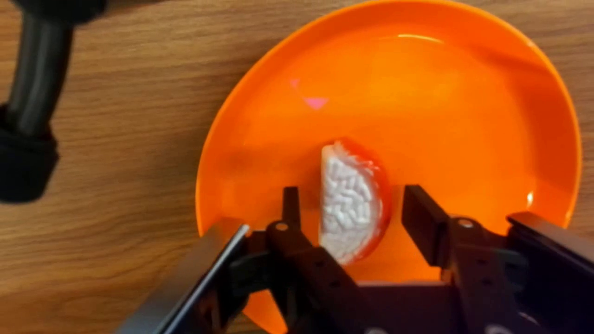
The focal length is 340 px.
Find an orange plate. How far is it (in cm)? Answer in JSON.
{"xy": [415, 77], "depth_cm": 16.6}
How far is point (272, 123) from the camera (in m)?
0.169
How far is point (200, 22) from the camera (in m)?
0.153
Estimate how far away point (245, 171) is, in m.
0.176
